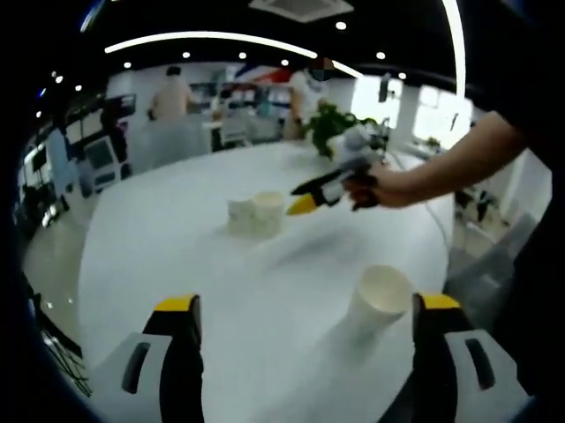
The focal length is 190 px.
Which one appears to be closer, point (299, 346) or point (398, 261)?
point (299, 346)

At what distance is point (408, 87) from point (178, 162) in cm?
558.7

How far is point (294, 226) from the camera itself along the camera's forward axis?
456 millimetres

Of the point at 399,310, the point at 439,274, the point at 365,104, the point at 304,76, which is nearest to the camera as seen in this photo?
the point at 399,310

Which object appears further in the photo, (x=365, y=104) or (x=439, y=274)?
(x=365, y=104)

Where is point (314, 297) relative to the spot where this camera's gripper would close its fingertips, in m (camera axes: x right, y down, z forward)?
(0.024, 0.083, 0.168)

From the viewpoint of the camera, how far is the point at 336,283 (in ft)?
1.05

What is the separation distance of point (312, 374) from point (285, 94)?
6122mm

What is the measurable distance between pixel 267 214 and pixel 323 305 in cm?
20.7

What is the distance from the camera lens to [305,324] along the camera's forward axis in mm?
248

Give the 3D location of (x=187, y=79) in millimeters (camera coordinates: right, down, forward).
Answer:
(-2793, -3355, 3013)

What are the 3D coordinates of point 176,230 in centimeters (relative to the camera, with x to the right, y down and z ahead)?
(-31.0, 3.3, 38.8)

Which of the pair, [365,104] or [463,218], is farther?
[365,104]

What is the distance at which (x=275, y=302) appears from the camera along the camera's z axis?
0.907 ft

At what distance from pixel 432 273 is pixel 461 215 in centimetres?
294.5

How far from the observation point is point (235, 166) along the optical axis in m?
0.79

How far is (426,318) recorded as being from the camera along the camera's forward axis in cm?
6.9

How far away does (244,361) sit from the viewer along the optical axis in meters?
0.19

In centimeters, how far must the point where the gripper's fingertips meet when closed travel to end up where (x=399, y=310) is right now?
12.7

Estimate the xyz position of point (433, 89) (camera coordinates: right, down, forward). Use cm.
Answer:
(346.3, -335.0, 313.4)

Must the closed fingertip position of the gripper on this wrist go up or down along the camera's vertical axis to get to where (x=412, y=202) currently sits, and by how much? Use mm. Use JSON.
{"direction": "up", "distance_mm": 77}

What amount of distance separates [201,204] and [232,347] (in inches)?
16.40

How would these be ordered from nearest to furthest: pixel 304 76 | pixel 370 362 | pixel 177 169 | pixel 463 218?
pixel 370 362
pixel 177 169
pixel 304 76
pixel 463 218

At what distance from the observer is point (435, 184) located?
25.9cm

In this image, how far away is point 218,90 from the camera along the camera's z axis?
3664 mm

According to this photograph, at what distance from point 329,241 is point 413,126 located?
17.291 feet

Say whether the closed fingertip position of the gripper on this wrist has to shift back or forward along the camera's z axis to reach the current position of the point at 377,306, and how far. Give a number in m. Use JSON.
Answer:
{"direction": "forward", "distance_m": 0.048}
